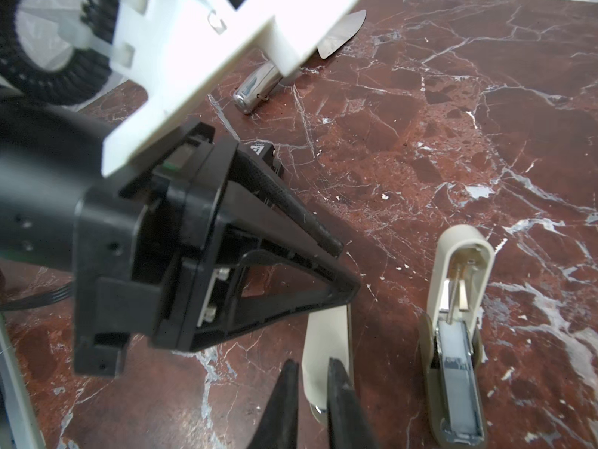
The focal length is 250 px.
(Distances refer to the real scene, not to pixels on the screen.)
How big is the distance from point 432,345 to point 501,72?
317mm

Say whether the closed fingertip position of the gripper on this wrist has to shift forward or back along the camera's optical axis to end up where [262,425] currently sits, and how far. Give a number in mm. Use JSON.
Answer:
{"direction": "back", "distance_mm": 31}

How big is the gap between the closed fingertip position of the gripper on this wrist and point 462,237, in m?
0.093

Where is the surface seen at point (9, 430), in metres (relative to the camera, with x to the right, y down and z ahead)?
(-0.202, 0.135, 0.185)

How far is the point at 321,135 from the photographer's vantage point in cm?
28.6

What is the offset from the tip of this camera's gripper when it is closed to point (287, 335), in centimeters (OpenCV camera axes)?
(-1.1, 2.3, 8.6)

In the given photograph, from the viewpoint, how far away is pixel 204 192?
0.258ft

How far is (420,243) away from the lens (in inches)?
7.77

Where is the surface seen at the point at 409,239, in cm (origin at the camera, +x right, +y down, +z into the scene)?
(8.9, 1.1, 20.1)

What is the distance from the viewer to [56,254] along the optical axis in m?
0.089

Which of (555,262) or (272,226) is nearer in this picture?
(272,226)

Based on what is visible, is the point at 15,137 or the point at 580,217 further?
the point at 580,217

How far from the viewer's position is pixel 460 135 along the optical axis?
0.813ft

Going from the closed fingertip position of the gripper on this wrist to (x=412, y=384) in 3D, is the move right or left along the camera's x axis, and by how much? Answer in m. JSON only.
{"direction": "right", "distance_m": 0.066}

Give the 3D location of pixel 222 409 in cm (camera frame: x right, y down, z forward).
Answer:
(-4.9, 11.2, 16.5)

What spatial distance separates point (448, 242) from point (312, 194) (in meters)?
0.138

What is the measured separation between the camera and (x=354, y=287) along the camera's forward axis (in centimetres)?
12.6

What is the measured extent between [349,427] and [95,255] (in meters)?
0.074

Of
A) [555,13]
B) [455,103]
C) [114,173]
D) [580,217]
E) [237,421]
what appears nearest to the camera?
[114,173]

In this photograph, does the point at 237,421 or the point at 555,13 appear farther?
the point at 555,13

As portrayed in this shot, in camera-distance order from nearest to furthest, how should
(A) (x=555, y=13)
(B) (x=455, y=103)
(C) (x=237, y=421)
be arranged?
1. (C) (x=237, y=421)
2. (B) (x=455, y=103)
3. (A) (x=555, y=13)

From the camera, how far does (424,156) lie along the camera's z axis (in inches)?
9.56

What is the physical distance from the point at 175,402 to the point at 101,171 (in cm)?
15.6

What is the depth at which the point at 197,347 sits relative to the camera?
105 millimetres

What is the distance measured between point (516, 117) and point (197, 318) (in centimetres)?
32.7

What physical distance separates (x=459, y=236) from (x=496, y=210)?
114 mm

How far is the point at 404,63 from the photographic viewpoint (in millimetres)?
330
